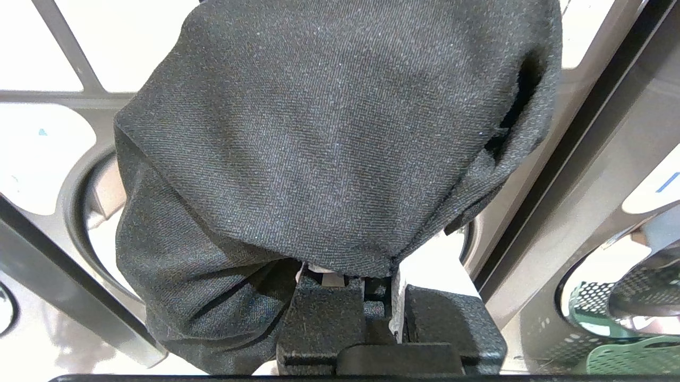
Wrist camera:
How far does pixel (597, 323) lie from the point of view of this shot?
[a] 135.8 cm [b] 62.3 cm
b
Along the viewing direction, how far away is pixel (634, 257)?
[a] 47.1 cm [b] 70.9 cm
a
Please tell me the depth of the green laundry basket at (632, 361) as seen from the camera.
[a] 72.4 cm [b] 10.6 cm [c] 20.1 cm [d] 38.2 cm
a
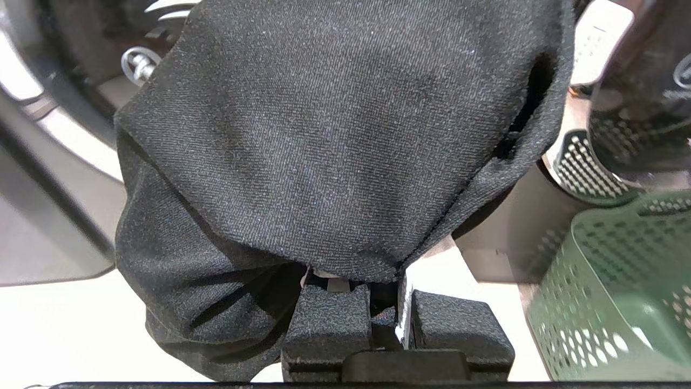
How far does pixel (111, 354) lie from the point of view of this shot?
[a] 72.6 cm [b] 46.4 cm
a
Along the viewing direction, how far away is pixel (648, 294)?
[a] 108.0 cm [b] 76.3 cm
b
Please tell me the depth of pixel (67, 194) as seen from the camera.
[a] 59.3 cm [b] 39.3 cm
a
